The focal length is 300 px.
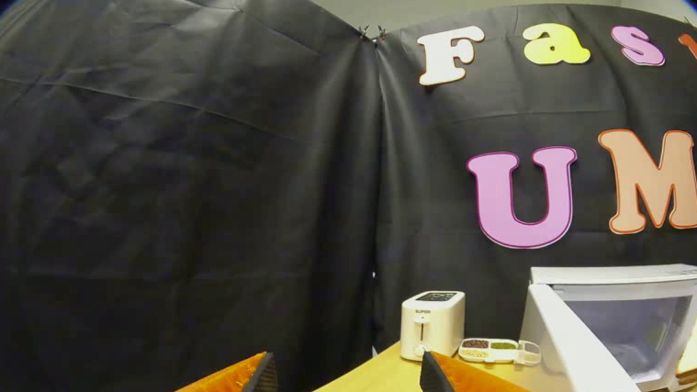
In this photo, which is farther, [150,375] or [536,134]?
[536,134]

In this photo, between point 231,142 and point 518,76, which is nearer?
point 231,142

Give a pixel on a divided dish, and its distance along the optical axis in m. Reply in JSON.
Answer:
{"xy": [493, 349], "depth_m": 0.563}

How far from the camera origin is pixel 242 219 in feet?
1.904

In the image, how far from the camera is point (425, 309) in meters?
0.566

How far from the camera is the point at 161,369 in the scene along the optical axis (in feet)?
1.225

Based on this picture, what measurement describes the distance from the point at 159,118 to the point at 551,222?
3.028ft

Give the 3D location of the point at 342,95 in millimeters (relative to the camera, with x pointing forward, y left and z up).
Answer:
(889, 20, 368)

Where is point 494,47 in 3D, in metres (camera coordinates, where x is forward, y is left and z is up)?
(0.805, -0.497, 0.601)

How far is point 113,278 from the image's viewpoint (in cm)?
36.2

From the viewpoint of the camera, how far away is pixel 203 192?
52.2 centimetres

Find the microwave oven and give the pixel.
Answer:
[635, 303]

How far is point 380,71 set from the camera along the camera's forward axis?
3.645 feet

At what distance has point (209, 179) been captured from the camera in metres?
0.536

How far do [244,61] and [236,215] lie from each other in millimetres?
428

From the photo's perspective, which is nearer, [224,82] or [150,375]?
[150,375]

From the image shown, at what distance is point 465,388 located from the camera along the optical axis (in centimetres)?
8.8

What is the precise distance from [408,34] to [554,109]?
2.414 feet

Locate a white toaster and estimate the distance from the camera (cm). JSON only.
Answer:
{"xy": [432, 324], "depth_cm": 55.1}

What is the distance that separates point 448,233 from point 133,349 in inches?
33.21
